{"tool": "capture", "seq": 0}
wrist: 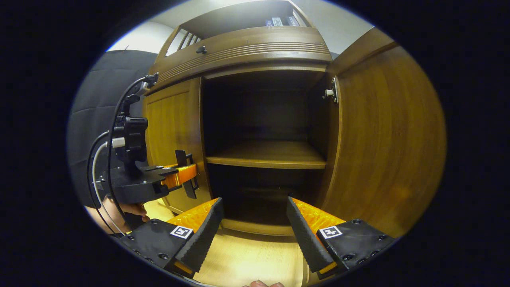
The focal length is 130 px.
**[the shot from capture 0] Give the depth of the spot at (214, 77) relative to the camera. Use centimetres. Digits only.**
27.5

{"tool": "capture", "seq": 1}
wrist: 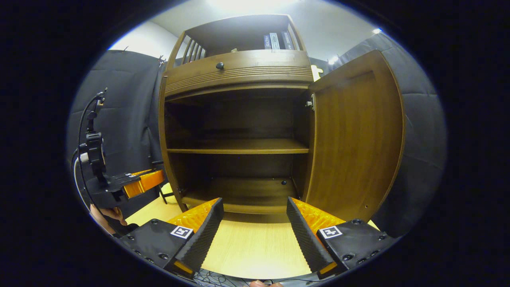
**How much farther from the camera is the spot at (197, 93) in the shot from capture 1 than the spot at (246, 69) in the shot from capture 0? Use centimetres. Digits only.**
4.4

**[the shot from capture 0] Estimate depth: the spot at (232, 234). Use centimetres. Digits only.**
39.3

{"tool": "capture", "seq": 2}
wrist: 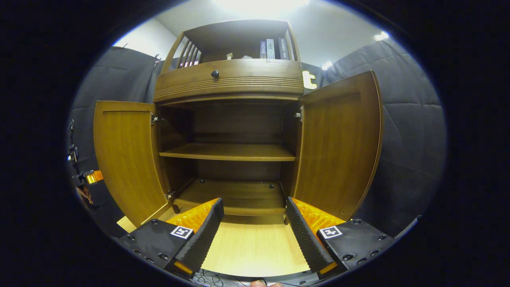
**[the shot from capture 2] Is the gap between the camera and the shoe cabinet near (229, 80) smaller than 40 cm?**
yes

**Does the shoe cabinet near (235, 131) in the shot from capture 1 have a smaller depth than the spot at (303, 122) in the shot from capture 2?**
no

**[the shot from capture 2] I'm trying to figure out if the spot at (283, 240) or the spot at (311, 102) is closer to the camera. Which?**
spot at (311, 102)

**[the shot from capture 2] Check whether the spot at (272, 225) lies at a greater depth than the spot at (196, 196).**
no

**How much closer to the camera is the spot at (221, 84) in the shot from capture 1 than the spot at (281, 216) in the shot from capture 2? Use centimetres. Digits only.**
19.6

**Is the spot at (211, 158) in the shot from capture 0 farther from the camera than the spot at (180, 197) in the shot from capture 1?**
no

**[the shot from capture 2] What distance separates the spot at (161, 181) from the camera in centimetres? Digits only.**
36.3

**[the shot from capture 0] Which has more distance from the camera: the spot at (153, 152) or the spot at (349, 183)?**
spot at (153, 152)

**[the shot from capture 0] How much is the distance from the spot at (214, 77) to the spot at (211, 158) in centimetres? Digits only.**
24.4

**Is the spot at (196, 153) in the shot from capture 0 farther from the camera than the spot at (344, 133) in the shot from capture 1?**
yes

